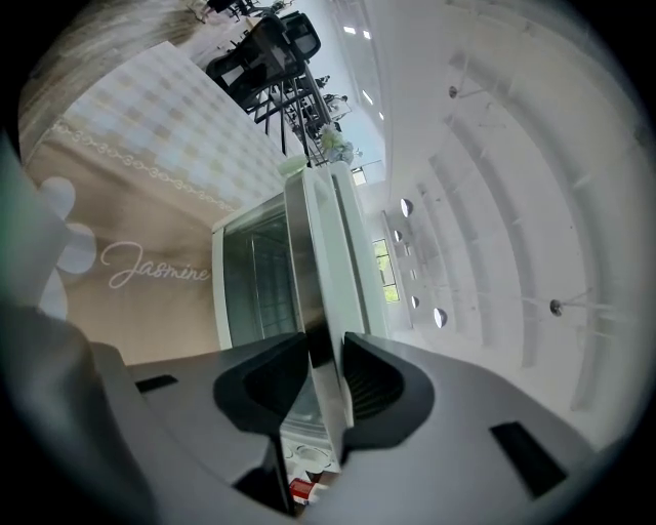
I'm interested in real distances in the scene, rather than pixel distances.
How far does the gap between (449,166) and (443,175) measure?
405 millimetres

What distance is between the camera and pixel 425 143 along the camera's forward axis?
324.5 centimetres

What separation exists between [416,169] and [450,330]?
556.2 centimetres

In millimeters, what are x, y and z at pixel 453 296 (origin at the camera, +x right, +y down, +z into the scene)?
(3995, 1217, 4078)

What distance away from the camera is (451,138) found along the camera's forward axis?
8.357 feet

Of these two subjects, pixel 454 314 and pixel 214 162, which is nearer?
pixel 214 162

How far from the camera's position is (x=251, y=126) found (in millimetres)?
447

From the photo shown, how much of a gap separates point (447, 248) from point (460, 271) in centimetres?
83.3

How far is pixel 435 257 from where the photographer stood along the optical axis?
16.172 ft

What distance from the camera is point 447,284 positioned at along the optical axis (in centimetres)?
436.8

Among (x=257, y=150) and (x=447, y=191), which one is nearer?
(x=257, y=150)

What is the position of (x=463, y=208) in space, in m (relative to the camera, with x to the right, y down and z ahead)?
(3.449, -1.279, 3.095)

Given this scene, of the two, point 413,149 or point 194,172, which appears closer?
point 194,172

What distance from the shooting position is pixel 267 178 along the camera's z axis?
1.652 ft

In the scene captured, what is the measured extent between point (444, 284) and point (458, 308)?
94.9cm

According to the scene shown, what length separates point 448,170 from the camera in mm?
3209

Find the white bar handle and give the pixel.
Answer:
(320, 256)

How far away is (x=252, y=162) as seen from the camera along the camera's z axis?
440mm
